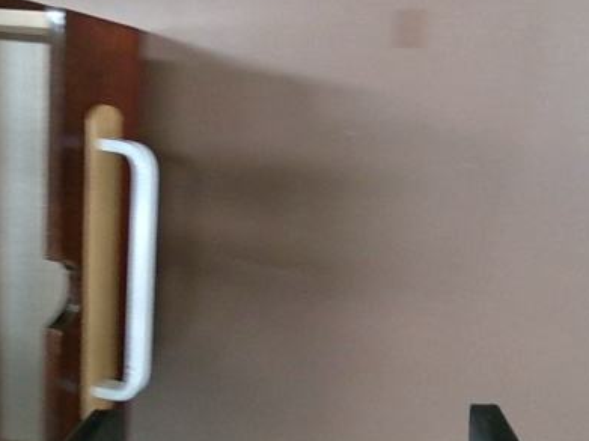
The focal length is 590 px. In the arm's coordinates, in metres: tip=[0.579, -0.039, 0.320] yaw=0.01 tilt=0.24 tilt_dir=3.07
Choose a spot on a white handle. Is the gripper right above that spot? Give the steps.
White handle: pixel (139, 336)
Spot straight below the gripper: (413, 207)
Error right in the picture ≈ -0.177 m
Error up in the picture ≈ -0.076 m
Picture right, in the arm's axes = (cos(yaw), sin(yaw)) = (cos(0.01), sin(0.01)) = (1.000, 0.010)
Picture up, in the arm's axes = (-sin(yaw), cos(yaw)) = (-0.010, 1.000)
Move = error right * picture right + error up * picture up = -0.177 * (1.000, 0.010) + (-0.076) * (-0.010, 1.000) = (-0.176, -0.078) m
New position = tip + move = (0.579, -0.039) + (-0.176, -0.078) = (0.403, -0.117) m
Length of the move = sqrt((-0.176)^2 + (-0.078)^2) = 0.193 m
Lined up (within 0.02 m)? 0.193 >= 0.02, so no
